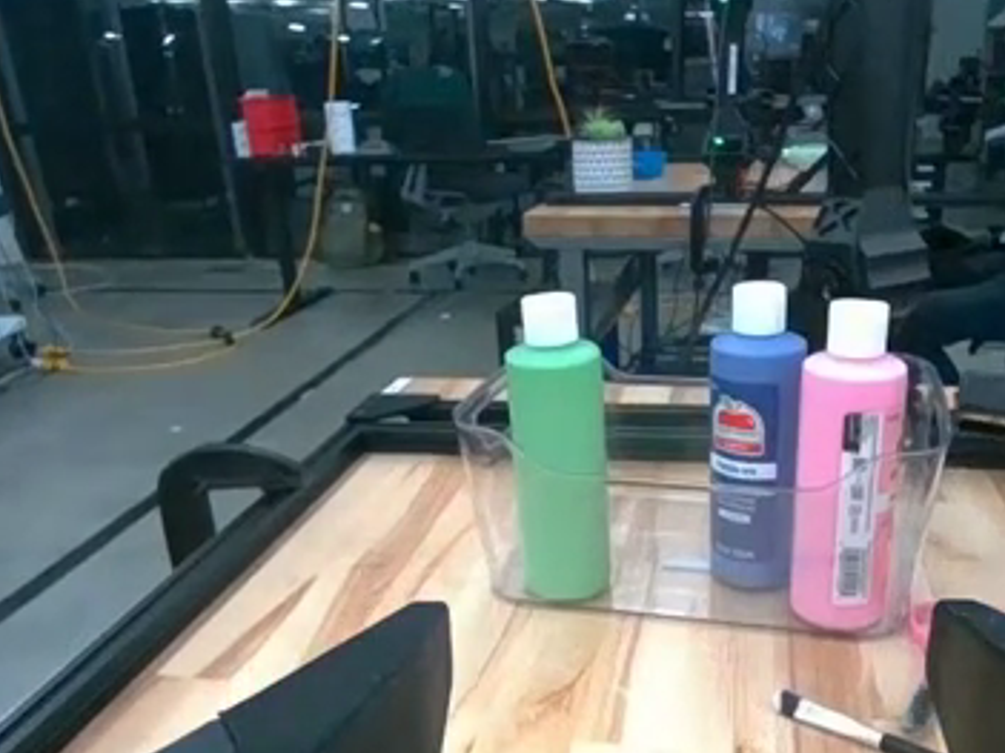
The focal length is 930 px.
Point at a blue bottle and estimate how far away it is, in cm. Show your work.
Position in the image: (760, 353)
Edges: (758, 282), (758, 588)
Size in the image = 588 - 282 = 306 px
Real size: about 15.5 cm
Distance = focal length * real size / size in the image = 930 * 15.5 / 306 = 47.1 cm
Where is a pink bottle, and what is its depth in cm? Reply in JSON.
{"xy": [854, 376], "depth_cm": 42.4}
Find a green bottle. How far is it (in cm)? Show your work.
Position in the image: (554, 362)
Edges: (551, 292), (563, 599)
Size in the image = sqrt((563 - 551)^2 + (599 - 292)^2) = 307 px
Real size: about 16.5 cm
Distance = focal length * real size / size in the image = 930 * 16.5 / 307 = 50.0 cm
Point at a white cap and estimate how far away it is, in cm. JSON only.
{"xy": [854, 316], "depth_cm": 43.0}
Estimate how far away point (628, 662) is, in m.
0.464
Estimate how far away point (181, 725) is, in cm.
42.5
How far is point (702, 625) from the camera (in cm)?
49.3
